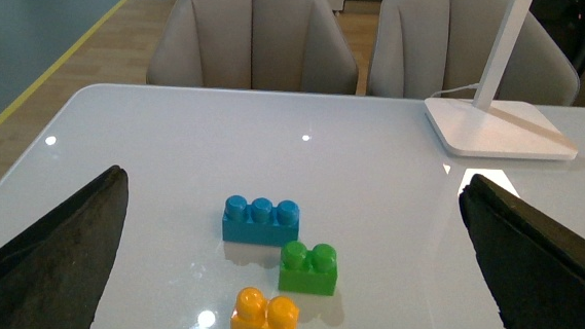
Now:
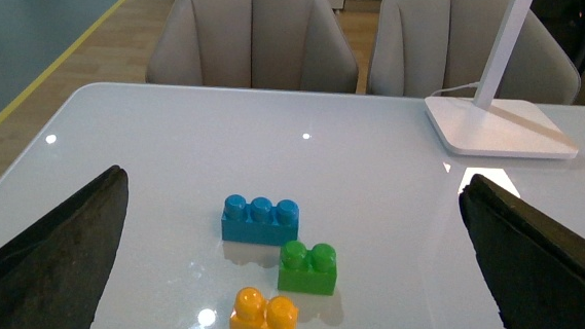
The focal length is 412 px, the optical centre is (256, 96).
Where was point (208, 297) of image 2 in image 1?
[209, 297]
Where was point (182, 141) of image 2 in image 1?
[183, 142]
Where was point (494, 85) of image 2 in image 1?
[493, 87]
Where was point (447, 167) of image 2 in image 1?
[447, 168]
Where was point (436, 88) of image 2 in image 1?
[436, 90]
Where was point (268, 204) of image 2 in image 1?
[269, 204]
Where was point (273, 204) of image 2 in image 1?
[274, 204]
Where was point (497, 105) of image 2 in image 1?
[496, 106]
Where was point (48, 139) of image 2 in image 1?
[48, 140]
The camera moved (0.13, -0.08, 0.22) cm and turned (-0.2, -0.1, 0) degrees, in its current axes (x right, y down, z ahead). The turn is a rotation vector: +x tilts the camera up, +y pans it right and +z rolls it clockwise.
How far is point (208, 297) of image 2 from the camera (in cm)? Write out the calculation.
Same point in image 1: (209, 297)
Lens distortion: small
Without the rotation = (209, 297) rotated by (0.2, 0.1, 0) degrees = (210, 295)
Shift in x = 210 - 208 = 2 px, too small to triangulate
Depth: about 45.8 cm
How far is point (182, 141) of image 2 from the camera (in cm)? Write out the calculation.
Same point in image 1: (183, 142)
Lens distortion: small
Without the rotation = (183, 142) rotated by (0.2, 0.1, 0) degrees = (184, 141)
Shift in x = 184 - 182 = 2 px, too small to triangulate
Depth: about 71.7 cm
